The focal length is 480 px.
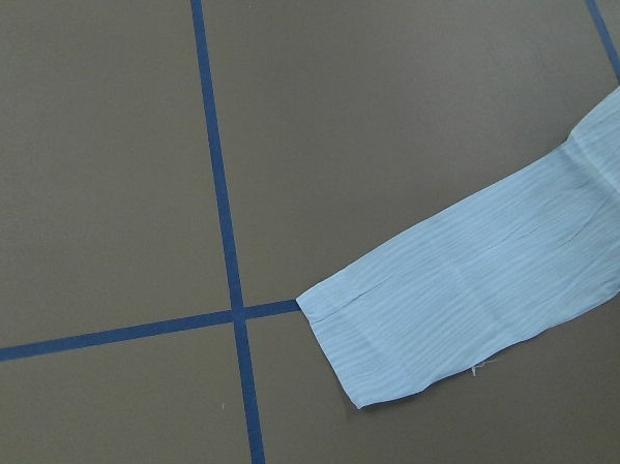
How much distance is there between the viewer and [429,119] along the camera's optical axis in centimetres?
44.7

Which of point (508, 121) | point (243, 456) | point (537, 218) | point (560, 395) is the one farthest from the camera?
point (508, 121)

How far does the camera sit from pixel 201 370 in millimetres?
373

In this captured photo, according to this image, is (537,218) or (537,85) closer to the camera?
(537,218)

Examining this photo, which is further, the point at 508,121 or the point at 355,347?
the point at 508,121

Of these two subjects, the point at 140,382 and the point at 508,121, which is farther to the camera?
the point at 508,121

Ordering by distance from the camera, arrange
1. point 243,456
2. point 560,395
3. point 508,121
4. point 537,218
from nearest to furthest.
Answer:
point 243,456 → point 560,395 → point 537,218 → point 508,121

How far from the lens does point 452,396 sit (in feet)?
1.244

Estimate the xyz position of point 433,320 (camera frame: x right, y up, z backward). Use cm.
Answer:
(10.0, -7.2, -39.1)

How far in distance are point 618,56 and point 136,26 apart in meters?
0.474

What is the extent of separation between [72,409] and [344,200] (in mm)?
270

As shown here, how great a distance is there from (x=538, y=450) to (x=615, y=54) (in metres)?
0.386

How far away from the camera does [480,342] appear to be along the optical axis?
1.273 ft

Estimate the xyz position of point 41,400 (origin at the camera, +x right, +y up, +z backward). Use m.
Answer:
(-0.202, -0.127, -0.360)

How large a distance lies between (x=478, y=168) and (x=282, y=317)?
222 mm

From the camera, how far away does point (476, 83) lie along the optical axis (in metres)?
0.461

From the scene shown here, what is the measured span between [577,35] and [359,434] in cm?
43.7

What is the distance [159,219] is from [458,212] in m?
0.256

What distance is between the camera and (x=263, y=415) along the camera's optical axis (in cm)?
36.6

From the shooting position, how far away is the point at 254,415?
36.5cm

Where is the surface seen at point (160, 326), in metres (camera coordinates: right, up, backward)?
(-0.118, -0.075, -0.380)

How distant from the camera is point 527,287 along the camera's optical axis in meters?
0.403

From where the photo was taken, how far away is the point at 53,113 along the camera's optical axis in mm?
428
